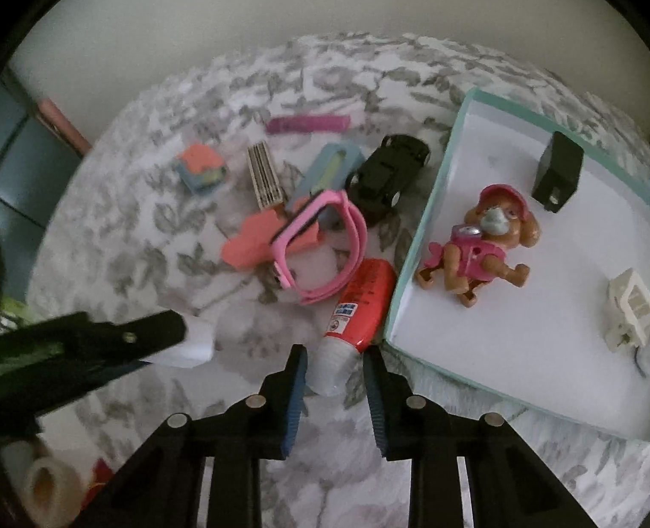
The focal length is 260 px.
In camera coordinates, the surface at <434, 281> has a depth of 14.6 cm.
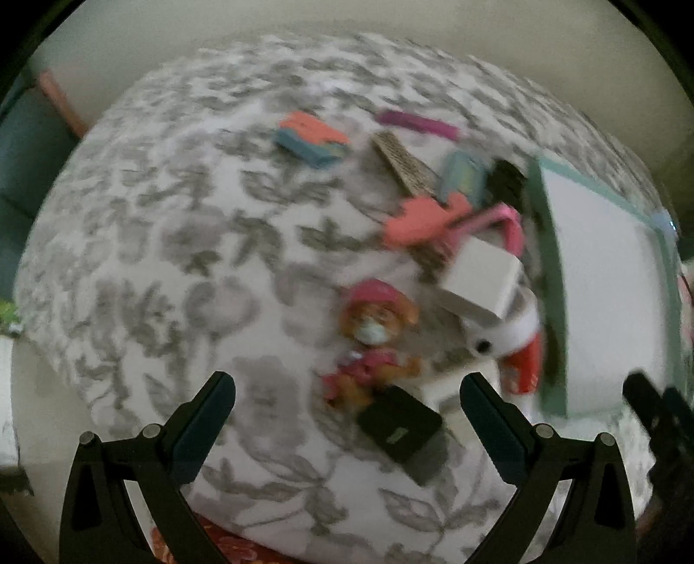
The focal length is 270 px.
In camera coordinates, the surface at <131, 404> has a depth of 16.2 cm.
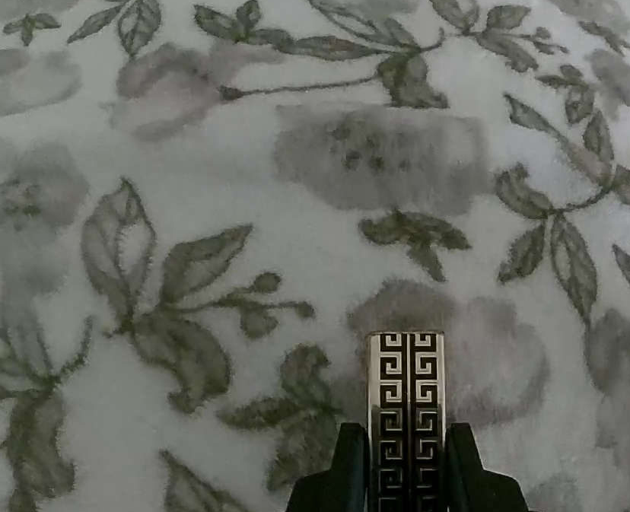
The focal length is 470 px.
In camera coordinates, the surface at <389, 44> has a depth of 18.3 cm.
